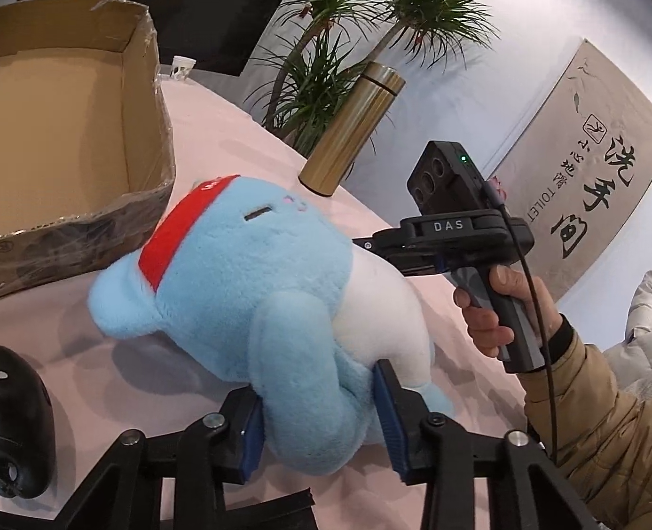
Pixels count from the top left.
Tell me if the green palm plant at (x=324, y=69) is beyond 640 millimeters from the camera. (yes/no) Yes.
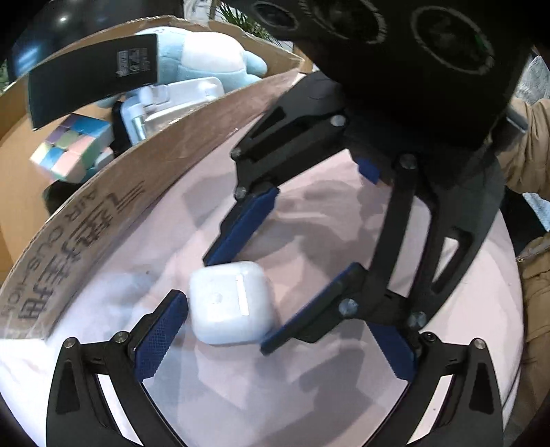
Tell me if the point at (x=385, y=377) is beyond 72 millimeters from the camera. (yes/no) Yes.
